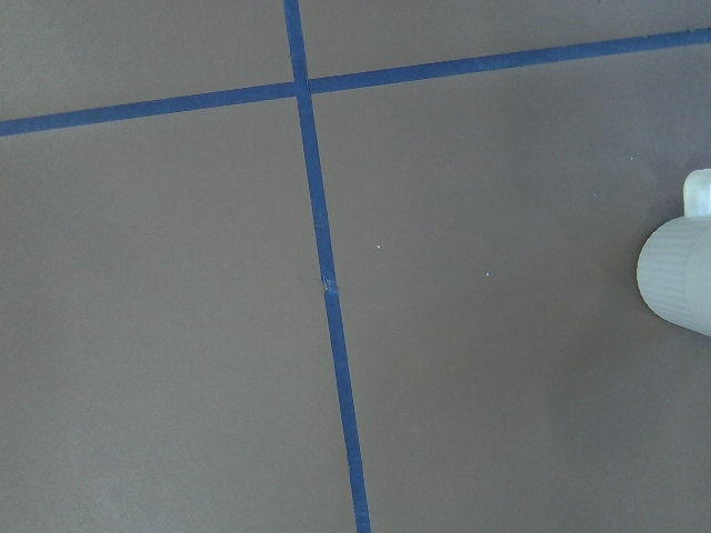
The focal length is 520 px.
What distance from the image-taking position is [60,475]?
36.3cm

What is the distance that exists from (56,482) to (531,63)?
43.9 centimetres

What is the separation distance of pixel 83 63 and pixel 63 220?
0.106m

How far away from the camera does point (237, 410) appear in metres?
0.361

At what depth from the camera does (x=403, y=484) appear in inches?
14.45

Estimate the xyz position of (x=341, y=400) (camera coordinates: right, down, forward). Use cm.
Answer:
(-1.0, 9.2, 36.2)

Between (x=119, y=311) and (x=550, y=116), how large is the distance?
1.060 ft

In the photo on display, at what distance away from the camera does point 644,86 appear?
35.0 cm

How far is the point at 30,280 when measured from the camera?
353 mm

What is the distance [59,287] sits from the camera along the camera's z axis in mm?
353

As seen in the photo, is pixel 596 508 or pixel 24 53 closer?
pixel 24 53

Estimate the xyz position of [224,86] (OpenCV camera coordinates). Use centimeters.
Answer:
(-8.8, -12.3, 34.6)

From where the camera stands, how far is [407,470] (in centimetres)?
36.6

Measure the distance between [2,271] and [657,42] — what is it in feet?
1.548

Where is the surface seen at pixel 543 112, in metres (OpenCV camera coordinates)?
(0.127, -0.106, 0.350)

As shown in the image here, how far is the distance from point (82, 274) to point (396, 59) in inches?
10.16

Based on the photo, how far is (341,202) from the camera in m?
0.353

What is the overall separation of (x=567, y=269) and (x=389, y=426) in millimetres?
166

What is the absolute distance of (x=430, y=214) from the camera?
354 millimetres
